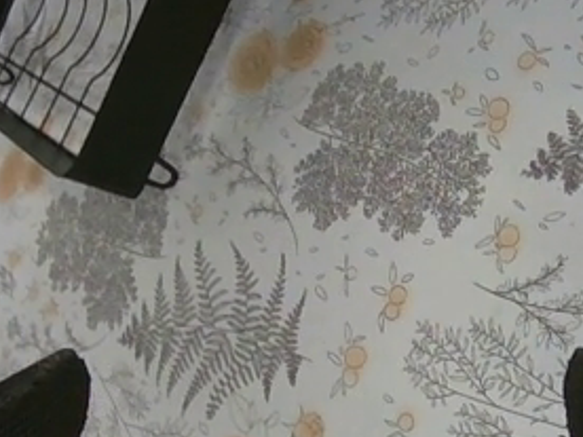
distance camera the spot at (391, 28)
Give it in millimetres. A rough figure will do. Write numbers in words. Answer: Four hundred twenty-seven millimetres.
What's the distance from my viewpoint to the spot at (330, 231)? Give it in millimetres. A rough figure will do. Write numbers in words. Answer: Four hundred twenty-one millimetres.
Let me know the depth of the spot at (258, 191). Give it in millimetres. A rough figure will do. Write numbers in words. Answer: Four hundred sixty-seven millimetres.
Could you estimate how far the spot at (374, 338) is from the camera? Give it in millimetres. A rough figure will do. Write numbers in words. Answer: Three hundred eighty-five millimetres.
Checking: how far is the spot at (241, 385) from my camera right now? Give it in millimetres. A rough figure will do. Write numbers in words. Answer: Four hundred thirty-eight millimetres.
If I'm looking through this camera, how far away is the spot at (47, 429)? Give it in millimetres. A rough figure will do. Write numbers in words. Answer: One hundred twenty-eight millimetres.
Please compute the straight-line distance between the spot at (241, 385) and the spot at (258, 191). Give it in millimetres. A rough figure will do. Write numbers in words. Answer: One hundred eight millimetres.
